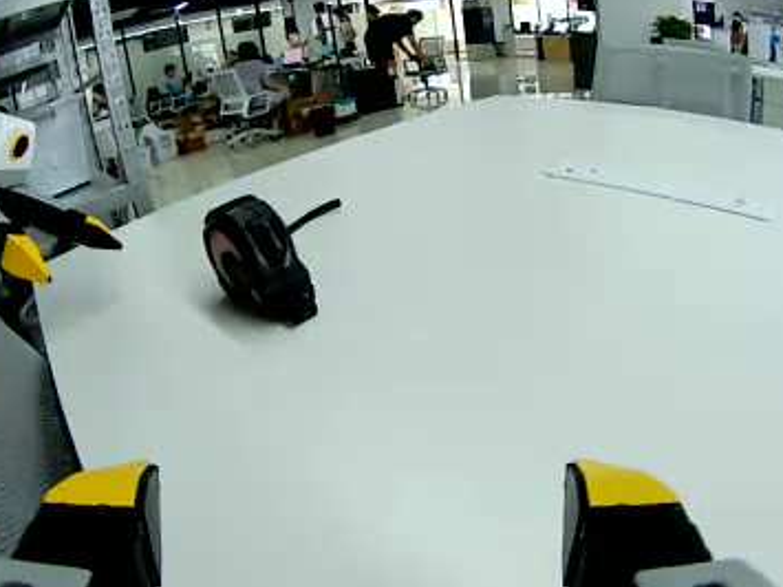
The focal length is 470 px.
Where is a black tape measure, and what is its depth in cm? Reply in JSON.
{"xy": [261, 272], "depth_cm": 33.0}
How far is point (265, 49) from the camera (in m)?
5.367
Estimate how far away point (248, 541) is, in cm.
17.7
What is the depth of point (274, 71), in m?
5.081
